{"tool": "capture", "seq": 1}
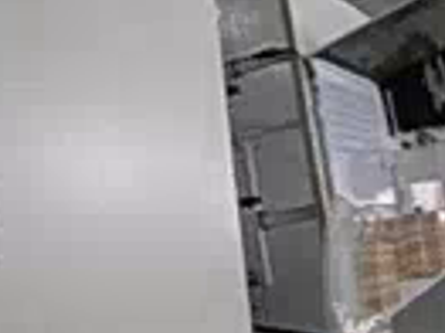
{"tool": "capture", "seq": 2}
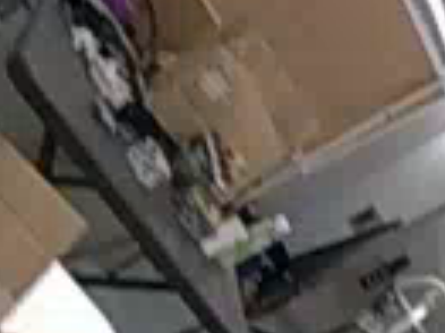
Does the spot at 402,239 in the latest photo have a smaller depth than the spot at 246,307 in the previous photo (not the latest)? no
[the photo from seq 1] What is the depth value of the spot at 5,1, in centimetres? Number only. 41.2
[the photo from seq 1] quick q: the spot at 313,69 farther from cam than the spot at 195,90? yes
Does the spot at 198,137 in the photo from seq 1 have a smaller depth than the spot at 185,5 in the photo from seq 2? yes
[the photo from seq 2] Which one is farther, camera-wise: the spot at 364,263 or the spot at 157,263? spot at 364,263
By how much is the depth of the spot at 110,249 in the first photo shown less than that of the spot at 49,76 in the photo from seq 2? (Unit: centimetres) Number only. 89.1
